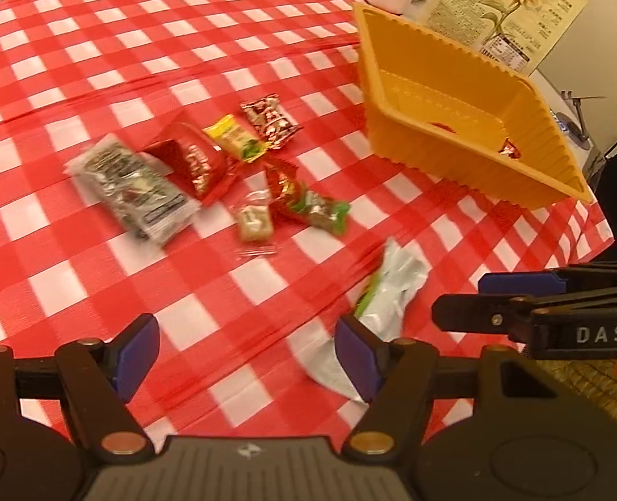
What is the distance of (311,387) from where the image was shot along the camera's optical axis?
0.25 m

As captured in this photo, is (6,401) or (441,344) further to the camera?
(441,344)

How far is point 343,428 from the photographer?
241 mm

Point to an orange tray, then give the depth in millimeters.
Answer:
(537, 132), 464 millimeters

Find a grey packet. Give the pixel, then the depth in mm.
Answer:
(131, 186), 248 mm

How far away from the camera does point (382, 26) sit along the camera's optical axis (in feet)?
1.44

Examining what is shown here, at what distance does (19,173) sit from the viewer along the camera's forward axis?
0.788ft

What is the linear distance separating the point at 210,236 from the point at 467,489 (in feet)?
0.81

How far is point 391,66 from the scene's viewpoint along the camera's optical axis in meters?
0.47

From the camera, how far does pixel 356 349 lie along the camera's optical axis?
12.6cm

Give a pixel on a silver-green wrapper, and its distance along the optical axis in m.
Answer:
(390, 290), 0.279 m

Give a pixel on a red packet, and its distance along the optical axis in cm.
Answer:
(191,160), 27.0 cm

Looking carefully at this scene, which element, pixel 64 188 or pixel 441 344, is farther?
pixel 441 344

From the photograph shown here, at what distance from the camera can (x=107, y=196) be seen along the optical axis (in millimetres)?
240

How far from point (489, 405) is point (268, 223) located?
0.23 metres

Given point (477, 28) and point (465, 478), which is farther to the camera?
point (477, 28)

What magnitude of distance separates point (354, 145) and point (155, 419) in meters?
0.28

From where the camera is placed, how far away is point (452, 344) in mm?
303

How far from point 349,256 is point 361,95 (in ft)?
0.69

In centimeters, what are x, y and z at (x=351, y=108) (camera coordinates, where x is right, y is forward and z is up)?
(4.6, 41.0, 14.2)

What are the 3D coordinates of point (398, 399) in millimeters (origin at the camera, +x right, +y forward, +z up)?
(18, 78, -29)
